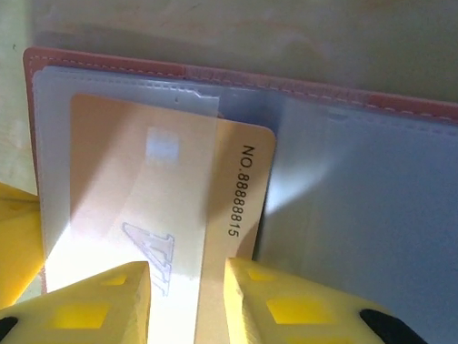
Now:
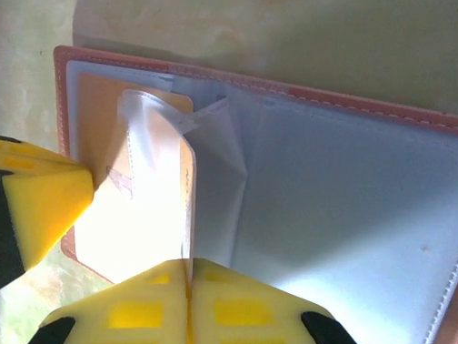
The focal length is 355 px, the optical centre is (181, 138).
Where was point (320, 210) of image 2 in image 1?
[415, 277]
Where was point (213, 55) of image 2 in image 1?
[275, 69]
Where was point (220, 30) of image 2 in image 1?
[290, 38]
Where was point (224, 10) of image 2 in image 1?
[300, 12]
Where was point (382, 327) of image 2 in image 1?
out of view
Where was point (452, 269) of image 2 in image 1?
out of view
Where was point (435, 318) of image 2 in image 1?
out of view
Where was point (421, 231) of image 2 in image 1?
out of view
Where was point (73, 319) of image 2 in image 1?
on the gripper
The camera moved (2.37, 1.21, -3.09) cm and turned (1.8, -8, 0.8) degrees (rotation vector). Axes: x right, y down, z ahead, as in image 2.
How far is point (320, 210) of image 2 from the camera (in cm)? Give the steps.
In image 1: (415, 277)
Lens distortion: small
Without the rotation = (415, 277) rotated by (-1.8, 8, -0.8) degrees = (500, 303)
Parallax in x = 500 - 320 = 180 px
Pixels from centre = 500 - 181 = 319 px
Depth = (focal length · move right - pixels from centre · move ahead) / parallax = (355 · 2.37 - 319 · (-3.09)) / 180 = (841.35 - (-985.71)) / 180 = 1827.06 / 180 = 10.2 cm
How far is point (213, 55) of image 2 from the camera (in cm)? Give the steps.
In image 1: (275, 69)
Lens distortion: small
Without the rotation = (275, 69) rotated by (-1.8, 8, -0.8) degrees = (329, 76)
Parallax in x = 329 - 213 = 116 px
Pixels from centre = 329 - 181 = 148 px
Depth = (focal length · move right - pixels from centre · move ahead) / parallax = (355 · 2.37 - 148 · (-3.09)) / 116 = (841.35 - (-457.32)) / 116 = 1298.67 / 116 = 11.2 cm
